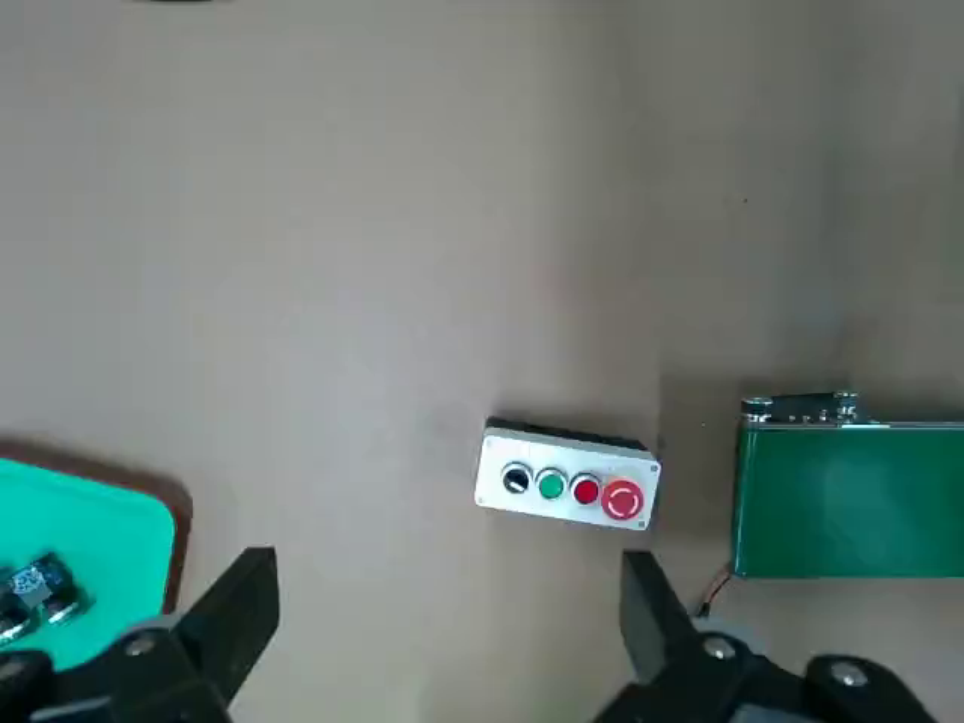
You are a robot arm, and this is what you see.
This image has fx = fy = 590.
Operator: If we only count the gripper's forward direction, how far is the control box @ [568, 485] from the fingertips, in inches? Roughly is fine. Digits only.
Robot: 15
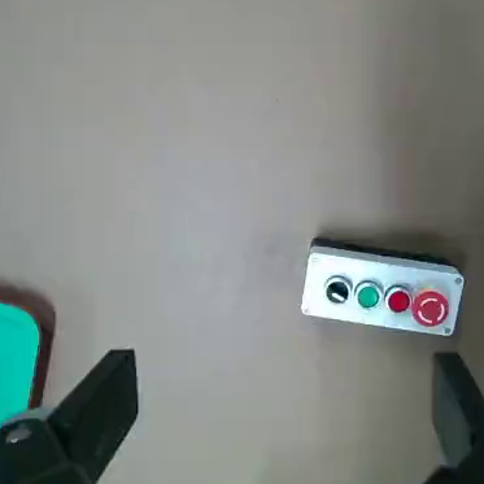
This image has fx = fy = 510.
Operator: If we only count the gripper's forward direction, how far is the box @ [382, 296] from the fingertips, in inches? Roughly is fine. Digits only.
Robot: 15
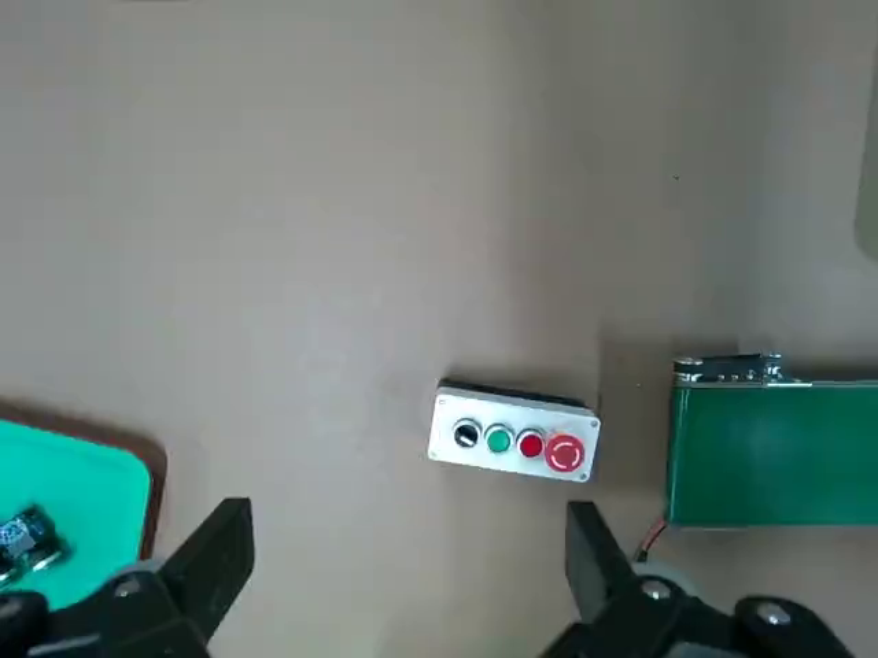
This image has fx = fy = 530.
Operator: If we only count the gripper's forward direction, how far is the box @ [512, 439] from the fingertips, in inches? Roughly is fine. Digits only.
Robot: 15
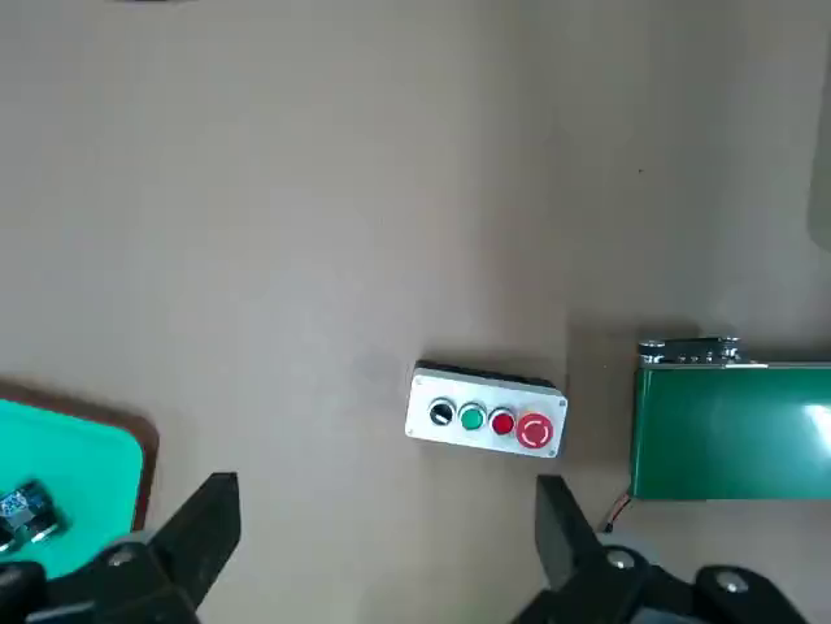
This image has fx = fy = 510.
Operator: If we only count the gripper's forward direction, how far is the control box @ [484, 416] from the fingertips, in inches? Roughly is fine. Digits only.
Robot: 15
